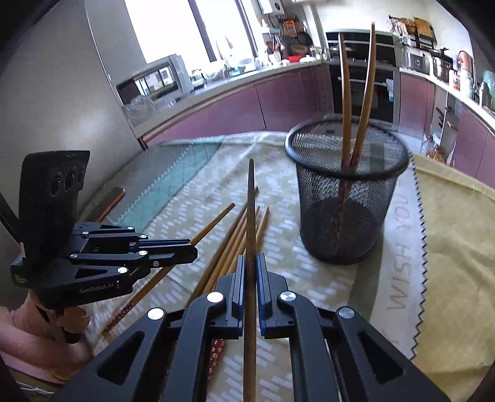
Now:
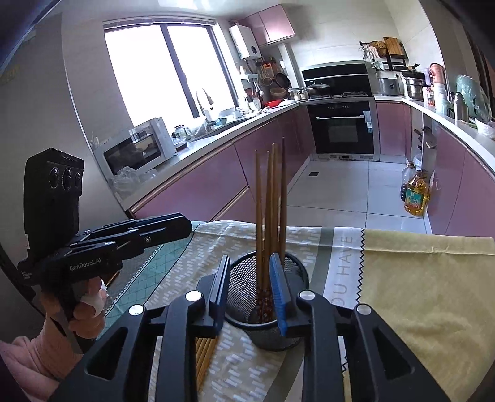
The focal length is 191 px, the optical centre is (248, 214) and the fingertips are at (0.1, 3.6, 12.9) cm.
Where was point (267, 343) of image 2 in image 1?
[332, 250]
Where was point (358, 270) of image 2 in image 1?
[413, 185]
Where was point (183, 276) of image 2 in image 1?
[207, 184]
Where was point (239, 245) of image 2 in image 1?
[277, 152]
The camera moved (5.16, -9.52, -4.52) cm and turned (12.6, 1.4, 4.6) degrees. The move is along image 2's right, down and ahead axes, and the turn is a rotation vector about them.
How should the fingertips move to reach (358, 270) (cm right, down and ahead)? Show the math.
In image 1: (413, 185)
Lens distortion: too large to triangulate
Depth by eye ≈ 23.0 cm
Right of the camera ≈ 15.5 cm
Down from the camera ≈ 8.0 cm
From the fingertips = (right, down, depth) − fingertips = (15.5, 8.0, 23.0) − (0.1, 3.6, 12.9) = (15.4, 4.4, 10.1) cm
Between the fingers? no
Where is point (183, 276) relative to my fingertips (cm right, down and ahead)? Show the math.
In image 1: (207, 184)
Lens distortion: too large to triangulate
Depth by eye ≈ 33.1 cm
Right of the camera ≈ -12.3 cm
Down from the camera ≈ 11.8 cm
From the fingertips = (right, down, depth) − fingertips = (-12.3, 11.8, 33.1) − (0.1, 3.6, 12.9) = (-12.4, 8.2, 20.2) cm
Between the fingers? no
